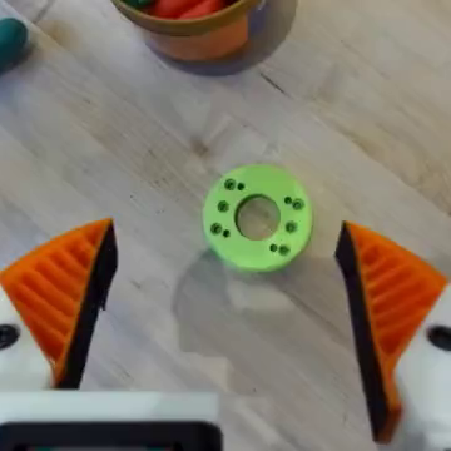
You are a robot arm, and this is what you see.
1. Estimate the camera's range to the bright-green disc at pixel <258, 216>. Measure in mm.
389
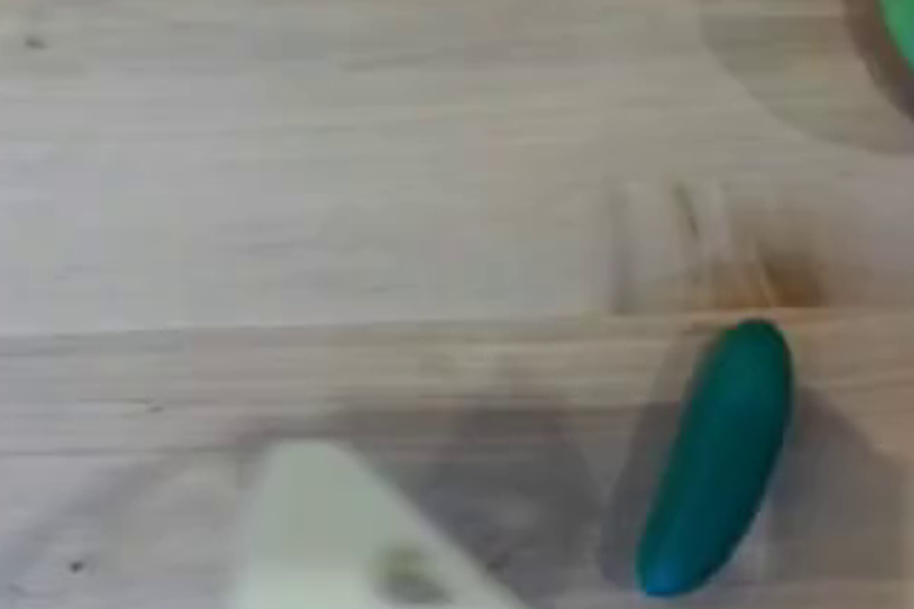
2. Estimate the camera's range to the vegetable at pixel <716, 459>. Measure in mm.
311
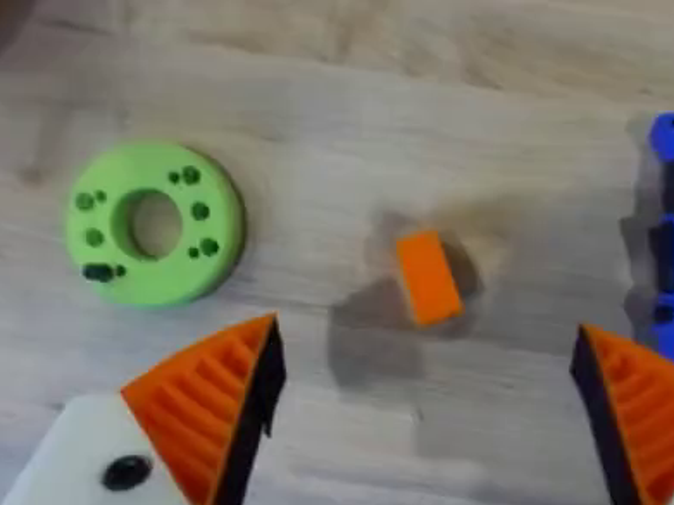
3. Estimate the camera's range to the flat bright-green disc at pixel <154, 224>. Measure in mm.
344
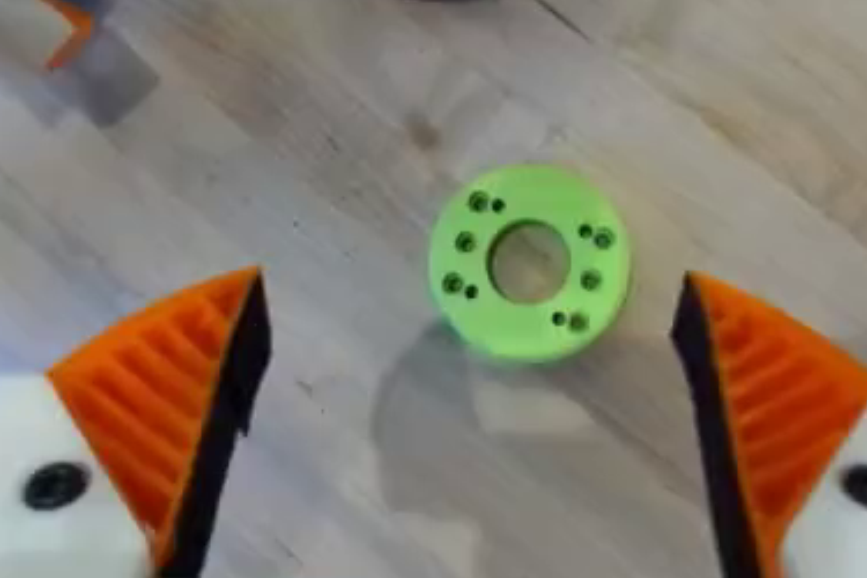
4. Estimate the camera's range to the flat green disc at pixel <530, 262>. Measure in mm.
388
